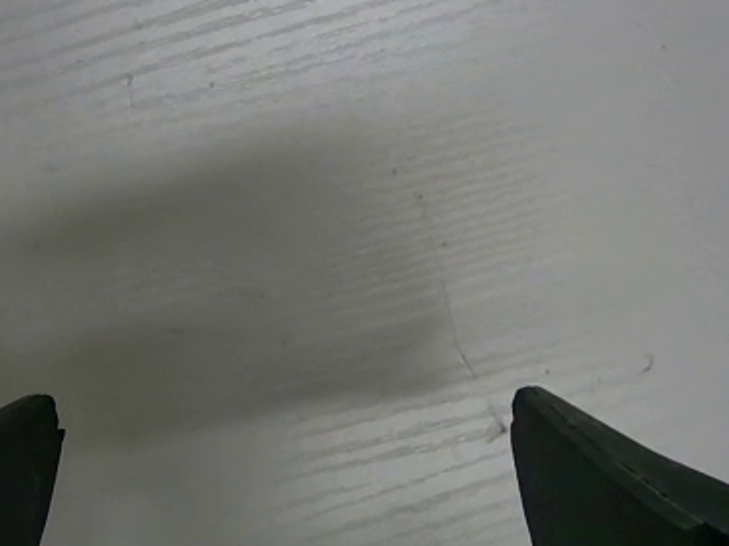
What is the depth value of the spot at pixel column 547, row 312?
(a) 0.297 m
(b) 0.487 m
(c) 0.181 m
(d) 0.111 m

c

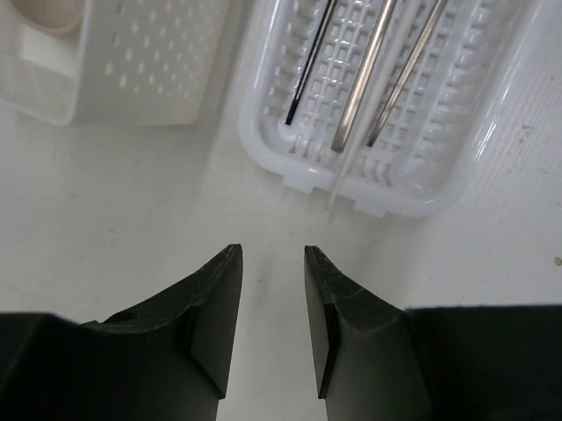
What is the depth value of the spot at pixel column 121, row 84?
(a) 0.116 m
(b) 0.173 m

a

